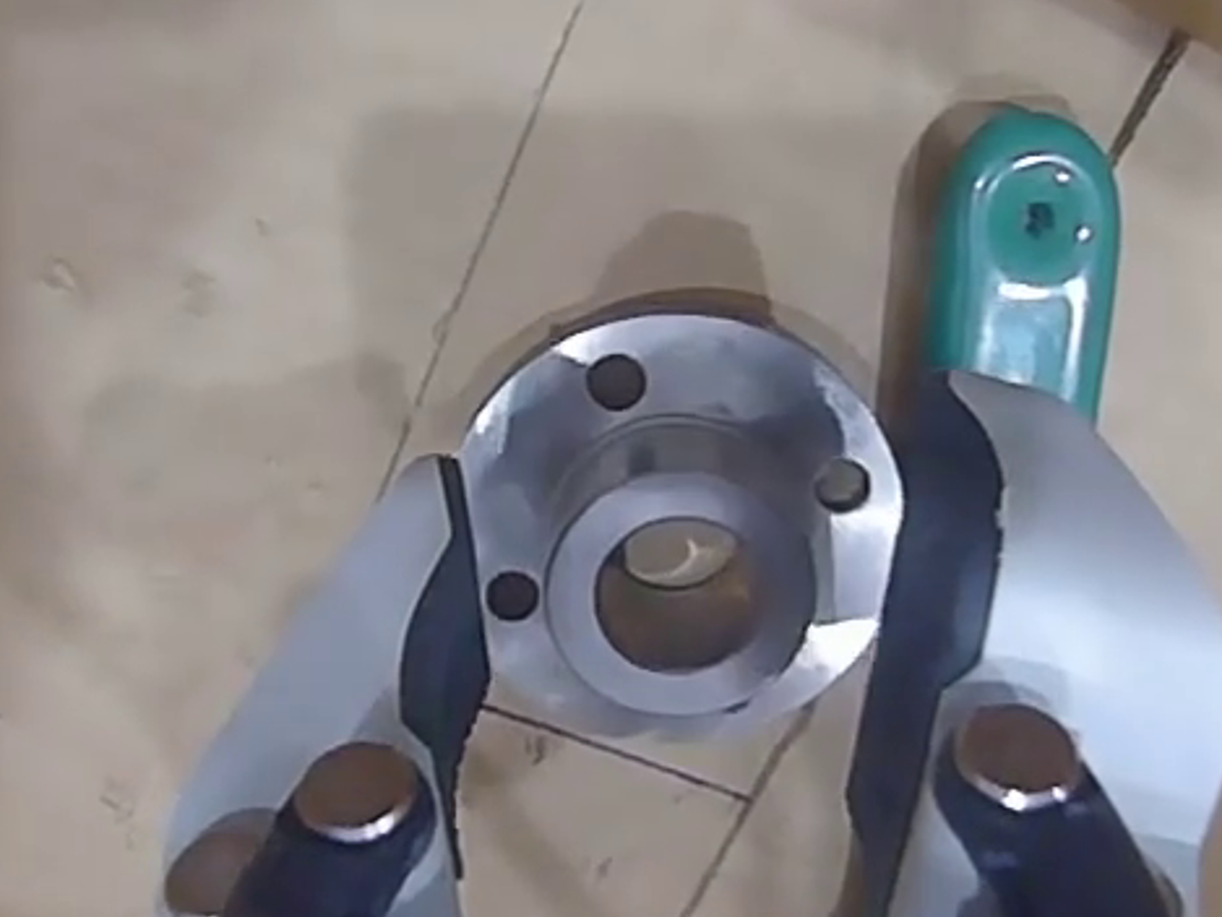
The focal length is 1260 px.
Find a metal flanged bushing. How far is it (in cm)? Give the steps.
Pixel: (683, 493)
Endpoints: (653, 308), (718, 733)
Size in pixels = √((718 - 653)² + (733 - 308)²) = 430 px
True size ≈ 5.0 cm
Depth = focal length · true size / size in pixels = 1260 · 5.0 / 430 = 14.7 cm
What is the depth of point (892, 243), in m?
0.147
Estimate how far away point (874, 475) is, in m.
0.143
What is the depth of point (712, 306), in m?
0.147
